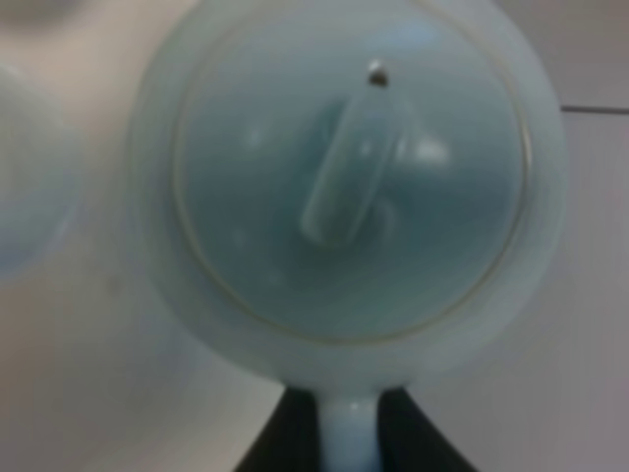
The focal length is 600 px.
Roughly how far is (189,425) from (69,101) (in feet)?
0.454

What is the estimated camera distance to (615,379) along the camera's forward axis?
0.336 m

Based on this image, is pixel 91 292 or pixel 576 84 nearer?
pixel 91 292

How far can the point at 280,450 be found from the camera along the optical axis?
0.090 m

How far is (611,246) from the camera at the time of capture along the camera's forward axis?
0.331 metres

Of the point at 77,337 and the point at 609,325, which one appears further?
the point at 609,325

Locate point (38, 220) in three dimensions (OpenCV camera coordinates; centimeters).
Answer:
(-9.2, -0.6, 19.9)

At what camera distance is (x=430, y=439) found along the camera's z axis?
0.094m

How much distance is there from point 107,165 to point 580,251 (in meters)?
0.244

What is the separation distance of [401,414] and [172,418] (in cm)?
17.0

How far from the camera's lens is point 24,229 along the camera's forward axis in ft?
0.643

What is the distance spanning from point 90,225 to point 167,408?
8.3cm

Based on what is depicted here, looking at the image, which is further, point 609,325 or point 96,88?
point 609,325

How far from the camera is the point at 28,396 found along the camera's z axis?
0.209 m

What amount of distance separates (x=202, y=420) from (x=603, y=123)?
0.260 m

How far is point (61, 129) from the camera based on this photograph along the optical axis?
199mm

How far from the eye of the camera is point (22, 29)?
7.38 inches

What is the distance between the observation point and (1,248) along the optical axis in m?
0.191

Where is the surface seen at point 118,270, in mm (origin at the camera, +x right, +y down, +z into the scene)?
(-73, 12, 223)

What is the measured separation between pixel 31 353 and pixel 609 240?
0.289m

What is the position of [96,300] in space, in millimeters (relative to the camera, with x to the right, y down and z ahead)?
(-80, 23, 219)
